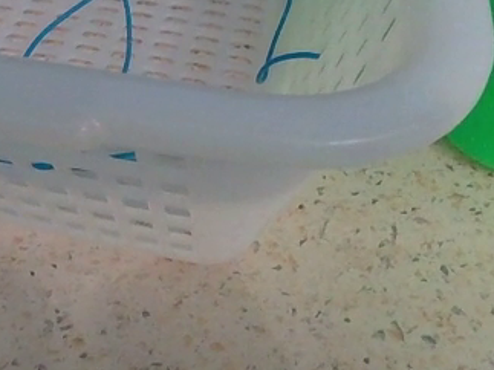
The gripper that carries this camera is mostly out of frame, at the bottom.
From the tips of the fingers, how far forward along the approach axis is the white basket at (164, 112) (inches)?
0.5 in
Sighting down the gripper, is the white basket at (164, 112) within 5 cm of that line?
yep
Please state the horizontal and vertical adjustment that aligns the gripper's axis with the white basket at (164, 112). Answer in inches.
left by 0.2 in / up by 1.4 in
